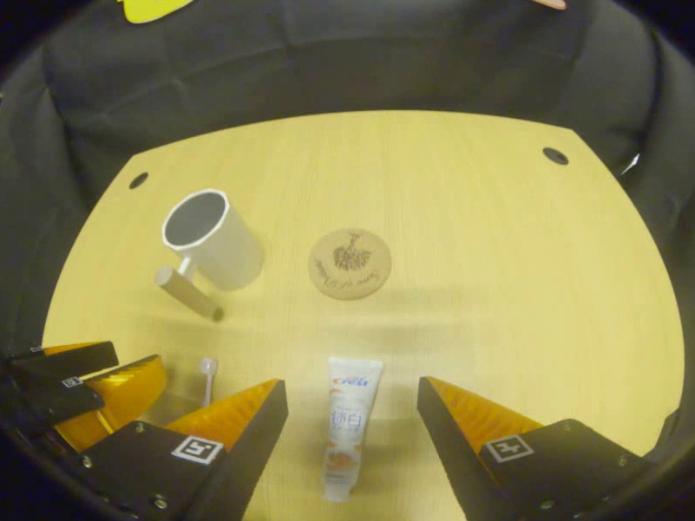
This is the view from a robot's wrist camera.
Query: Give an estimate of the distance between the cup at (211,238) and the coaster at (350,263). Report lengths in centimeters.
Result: 14.6 cm.
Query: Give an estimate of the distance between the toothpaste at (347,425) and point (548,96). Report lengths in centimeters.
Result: 79.3 cm.
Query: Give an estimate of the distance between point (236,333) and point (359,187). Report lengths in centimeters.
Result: 26.4 cm.
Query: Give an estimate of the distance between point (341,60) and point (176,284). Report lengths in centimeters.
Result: 55.6 cm.
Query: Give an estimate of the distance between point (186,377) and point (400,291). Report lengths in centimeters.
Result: 26.2 cm.
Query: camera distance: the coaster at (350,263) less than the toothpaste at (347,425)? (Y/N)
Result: N.
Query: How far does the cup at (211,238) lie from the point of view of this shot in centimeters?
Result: 21.9 cm.
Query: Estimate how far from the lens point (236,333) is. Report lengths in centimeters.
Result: 27.3 cm.
